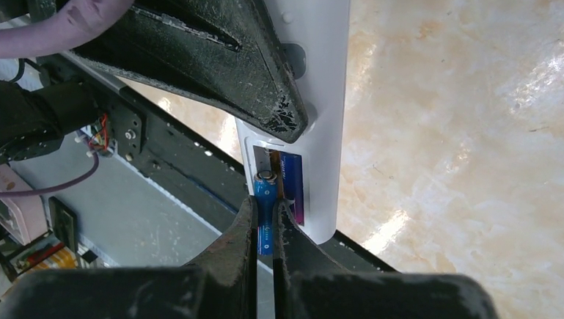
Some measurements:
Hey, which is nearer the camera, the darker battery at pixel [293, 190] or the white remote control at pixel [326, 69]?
white remote control
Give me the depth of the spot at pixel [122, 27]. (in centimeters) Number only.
9.5
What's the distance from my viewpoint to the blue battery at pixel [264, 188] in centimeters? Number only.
13.9
